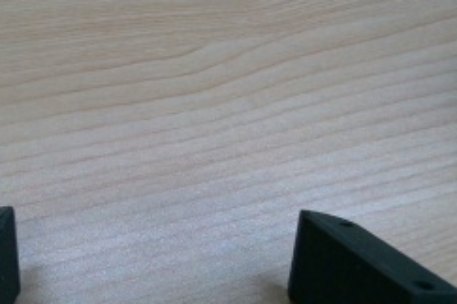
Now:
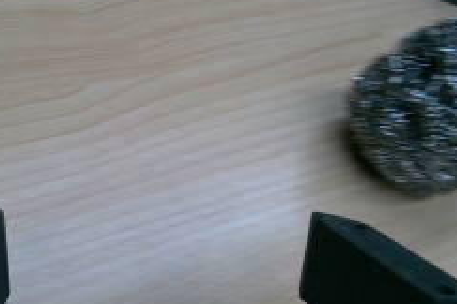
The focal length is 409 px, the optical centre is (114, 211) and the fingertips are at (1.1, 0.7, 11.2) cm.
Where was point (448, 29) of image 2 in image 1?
out of view
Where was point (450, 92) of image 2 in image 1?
out of view
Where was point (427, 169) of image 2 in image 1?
out of view
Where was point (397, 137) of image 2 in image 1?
out of view
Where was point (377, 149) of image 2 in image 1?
out of view
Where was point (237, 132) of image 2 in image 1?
[384, 98]
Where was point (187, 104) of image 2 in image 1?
[321, 66]
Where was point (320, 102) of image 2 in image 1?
out of view
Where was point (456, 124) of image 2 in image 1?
out of view
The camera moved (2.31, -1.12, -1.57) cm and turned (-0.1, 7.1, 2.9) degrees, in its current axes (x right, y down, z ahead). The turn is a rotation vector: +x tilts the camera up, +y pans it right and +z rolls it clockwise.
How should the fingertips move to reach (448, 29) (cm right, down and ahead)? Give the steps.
Same point in image 1: out of view, so can't triangulate
Depth ≈ 13.7 cm
Right of the camera ≈ 11.3 cm
Down from the camera ≈ -6.2 cm
Offset = (right, down, depth) − fingertips = (11.3, -6.2, 13.7) − (1.1, 0.7, 11.2) = (10.2, -6.9, 2.5) cm
Would closing now pinch that exact spot? no
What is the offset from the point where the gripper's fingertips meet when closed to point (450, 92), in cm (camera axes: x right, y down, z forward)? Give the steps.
Same point in image 1: out of view, so can't triangulate
Depth ≈ 13.1 cm
Right of the camera ≈ 10.9 cm
Down from the camera ≈ -3.9 cm
Offset = (right, down, depth) − fingertips = (10.9, -3.9, 13.1) − (1.1, 0.7, 11.2) = (9.8, -4.6, 1.9) cm
Would closing now pinch that exact spot? no
